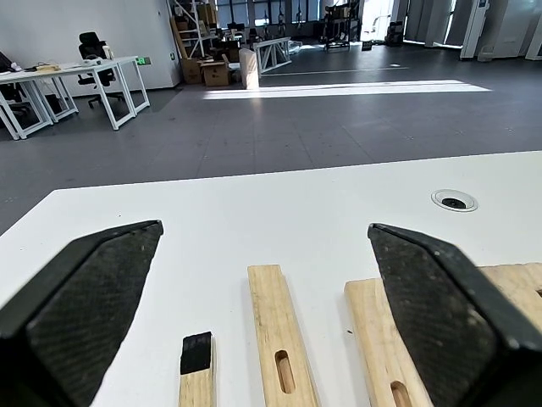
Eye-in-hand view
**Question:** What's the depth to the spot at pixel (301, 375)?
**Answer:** about 7.8 inches

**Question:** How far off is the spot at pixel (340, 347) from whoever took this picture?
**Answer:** about 8.8 inches

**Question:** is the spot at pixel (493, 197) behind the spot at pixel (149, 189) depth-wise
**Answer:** no

